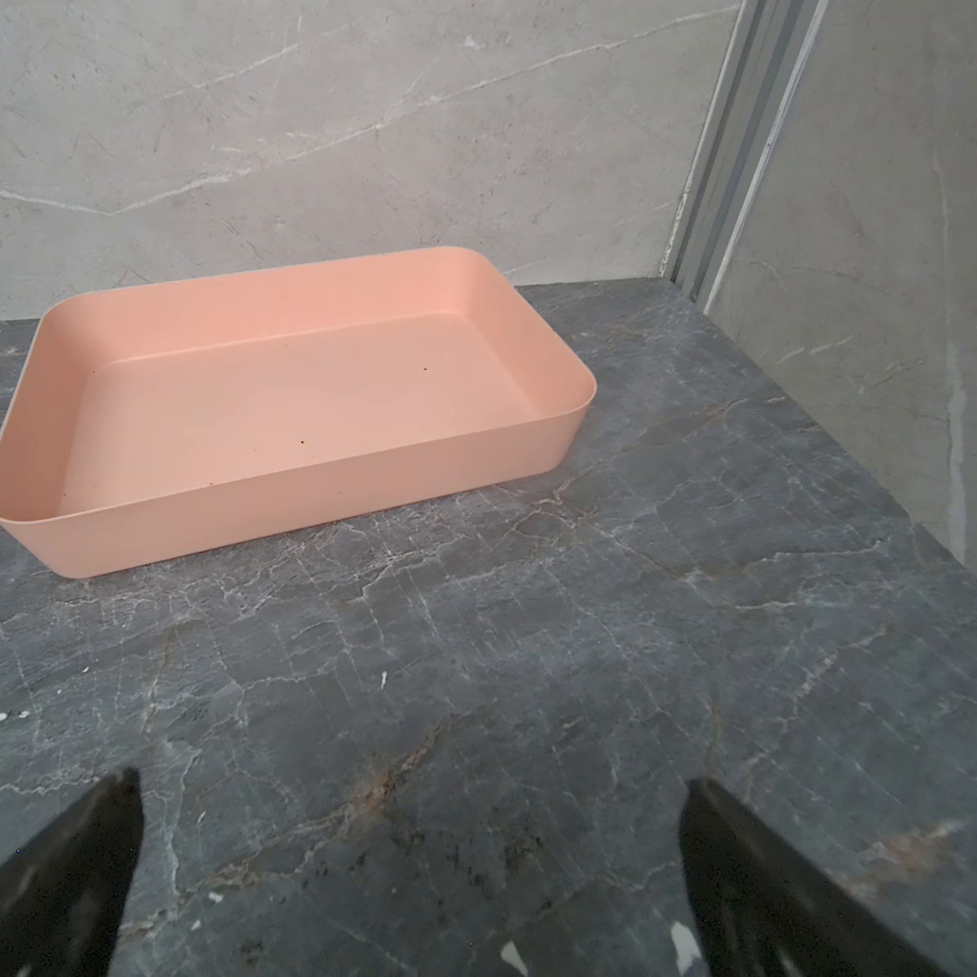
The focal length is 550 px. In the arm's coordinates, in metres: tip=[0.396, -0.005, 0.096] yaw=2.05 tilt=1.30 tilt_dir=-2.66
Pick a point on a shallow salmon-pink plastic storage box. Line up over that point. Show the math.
Shallow salmon-pink plastic storage box: pixel (230, 409)
Where the gripper would land: (419, 938)
Gap right in the image ≈ -0.116 m
Gap up in the image ≈ 0.239 m
Image right, in the arm's axes = (cos(yaw), sin(yaw)) = (cos(2.05), sin(2.05)) = (-0.461, 0.887)
Image up, in the arm's axes = (-sin(yaw), cos(yaw)) = (-0.887, -0.461)
Move = gap right × image right + gap up × image up = -0.116 × (-0.461, 0.887) + 0.239 × (-0.887, -0.461) = (-0.159, -0.213) m
Goal = tip + move = (0.396, -0.005) + (-0.159, -0.213) = (0.237, -0.218) m
Length of the move = √((-0.159)² + (-0.213)²) = 0.266 m
Already lined up (within 0.02 m)? 0.266 ≥ 0.02, so no
